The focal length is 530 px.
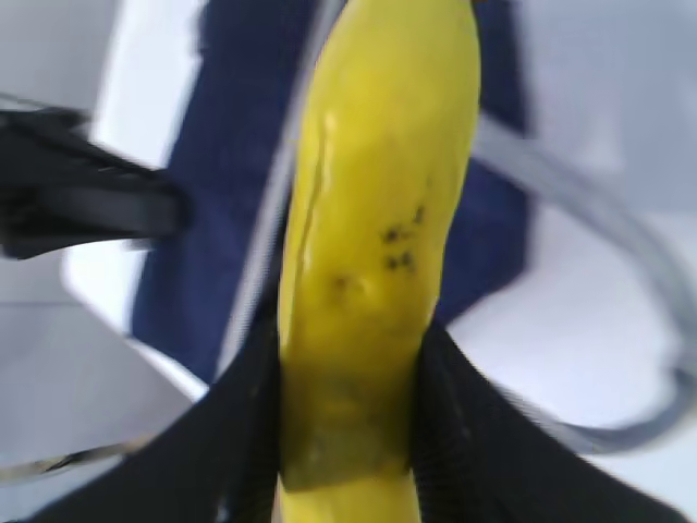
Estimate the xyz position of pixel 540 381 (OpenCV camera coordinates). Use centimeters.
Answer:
(12.0, 8.8, 34.0)

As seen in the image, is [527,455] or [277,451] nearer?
[527,455]

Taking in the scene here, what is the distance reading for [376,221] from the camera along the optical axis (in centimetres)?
9.5

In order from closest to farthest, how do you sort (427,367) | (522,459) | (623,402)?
(522,459) → (427,367) → (623,402)

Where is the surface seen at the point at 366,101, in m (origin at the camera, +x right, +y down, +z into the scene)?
(0.003, -0.024, 0.092)

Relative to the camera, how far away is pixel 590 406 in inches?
12.67

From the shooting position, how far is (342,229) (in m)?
0.095

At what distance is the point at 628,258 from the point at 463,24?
26.4cm

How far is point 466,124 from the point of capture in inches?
3.86

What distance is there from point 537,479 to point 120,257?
674mm

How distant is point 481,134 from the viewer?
35.0 cm

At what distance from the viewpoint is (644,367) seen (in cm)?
30.6

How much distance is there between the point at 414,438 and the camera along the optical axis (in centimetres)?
10.5

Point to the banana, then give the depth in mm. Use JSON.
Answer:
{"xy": [376, 218], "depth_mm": 95}

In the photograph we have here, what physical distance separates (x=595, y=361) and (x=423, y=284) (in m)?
0.266

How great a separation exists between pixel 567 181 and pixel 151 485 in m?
0.325

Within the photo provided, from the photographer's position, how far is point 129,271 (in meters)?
0.650
